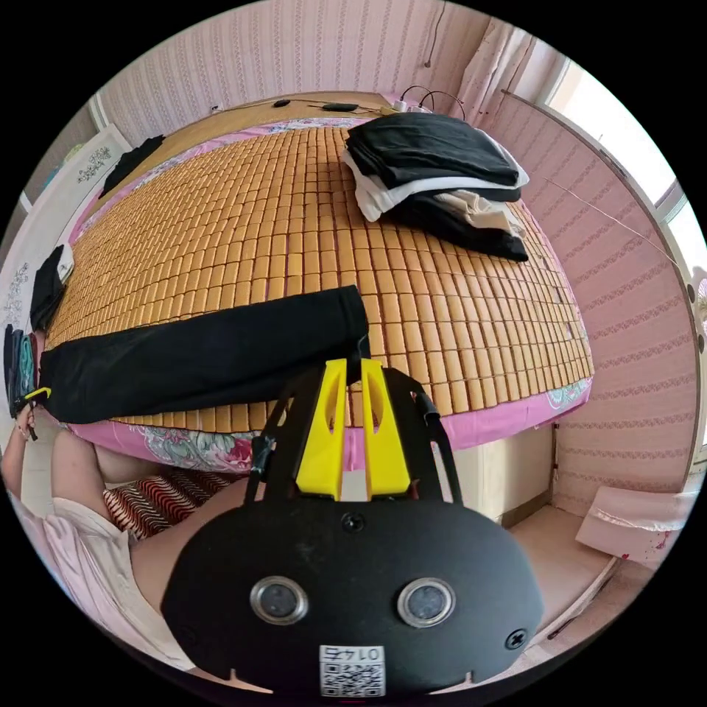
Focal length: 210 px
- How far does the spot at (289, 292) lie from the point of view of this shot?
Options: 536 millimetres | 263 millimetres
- 263 millimetres
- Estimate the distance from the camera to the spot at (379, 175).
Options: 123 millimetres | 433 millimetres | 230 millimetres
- 230 millimetres
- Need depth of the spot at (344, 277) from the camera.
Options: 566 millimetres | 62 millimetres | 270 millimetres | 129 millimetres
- 270 millimetres
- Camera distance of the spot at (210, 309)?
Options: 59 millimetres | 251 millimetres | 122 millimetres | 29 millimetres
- 251 millimetres
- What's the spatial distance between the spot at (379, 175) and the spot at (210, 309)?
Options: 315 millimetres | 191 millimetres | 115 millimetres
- 315 millimetres
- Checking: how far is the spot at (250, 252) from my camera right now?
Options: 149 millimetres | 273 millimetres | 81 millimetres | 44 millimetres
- 273 millimetres
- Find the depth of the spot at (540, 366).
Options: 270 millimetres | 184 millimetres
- 270 millimetres
